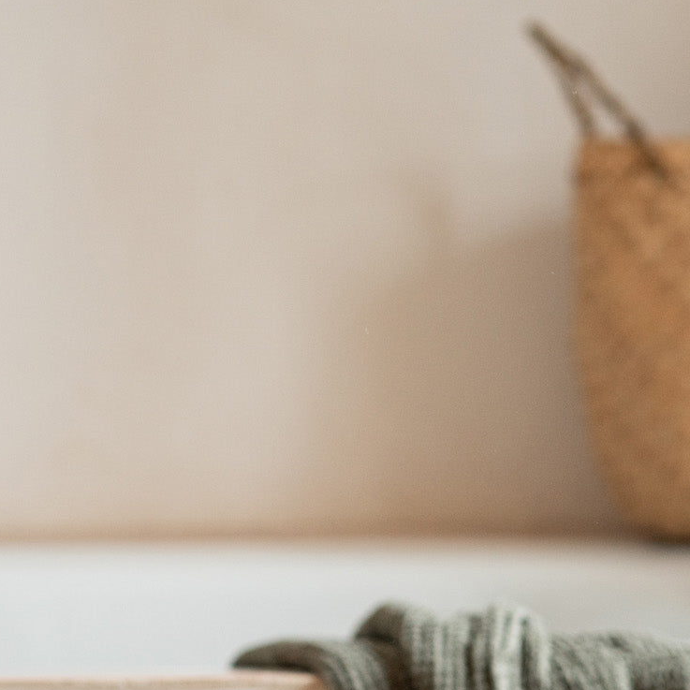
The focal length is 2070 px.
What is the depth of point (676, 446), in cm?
184.8
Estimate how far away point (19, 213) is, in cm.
201.3
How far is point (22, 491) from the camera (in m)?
2.037
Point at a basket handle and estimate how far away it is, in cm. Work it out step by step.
Pixel: (591, 91)
Edge pixels: (528, 26), (667, 176)
Size in pixels = √((667 - 528)² + (176 - 26)²) = 205 px
Real size ≈ 18.9 cm
Distance from the camera = focal length × real size / size in pixels = 2070 × 18.9 / 205 = 190.8 cm
